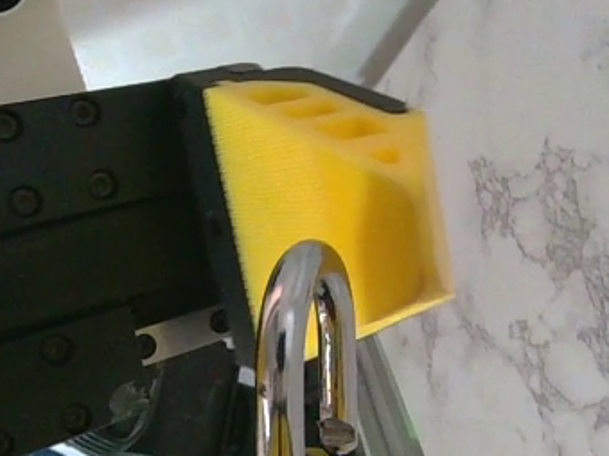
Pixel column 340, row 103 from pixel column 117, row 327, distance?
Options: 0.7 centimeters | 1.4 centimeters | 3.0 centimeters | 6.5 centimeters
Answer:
6.5 centimeters
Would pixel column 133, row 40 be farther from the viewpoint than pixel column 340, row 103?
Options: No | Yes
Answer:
Yes
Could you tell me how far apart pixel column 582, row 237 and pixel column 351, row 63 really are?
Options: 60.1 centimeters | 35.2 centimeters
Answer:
35.2 centimeters
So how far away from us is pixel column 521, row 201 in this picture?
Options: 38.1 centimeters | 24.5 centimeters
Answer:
38.1 centimeters
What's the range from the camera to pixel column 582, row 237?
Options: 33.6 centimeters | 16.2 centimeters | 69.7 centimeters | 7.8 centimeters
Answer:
33.6 centimeters
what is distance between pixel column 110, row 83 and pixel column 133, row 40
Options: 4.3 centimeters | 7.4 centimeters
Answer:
4.3 centimeters
